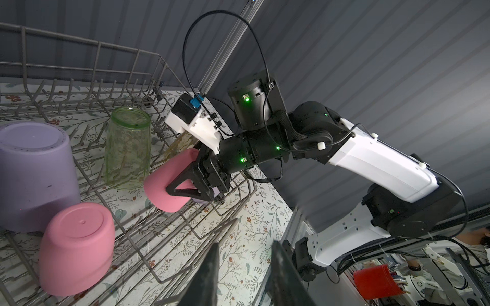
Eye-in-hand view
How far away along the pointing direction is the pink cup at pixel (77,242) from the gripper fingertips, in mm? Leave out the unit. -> 70
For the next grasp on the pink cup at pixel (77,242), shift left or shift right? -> left
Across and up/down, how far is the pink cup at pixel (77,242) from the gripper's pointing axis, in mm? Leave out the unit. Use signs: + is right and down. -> [-193, 88]
